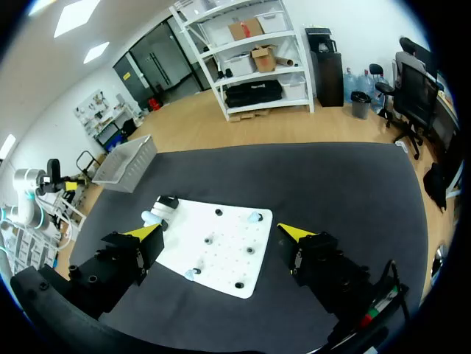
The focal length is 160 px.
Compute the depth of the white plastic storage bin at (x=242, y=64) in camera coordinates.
Approximately 53.4 inches
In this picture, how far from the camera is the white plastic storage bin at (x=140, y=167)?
Approximately 20.3 inches
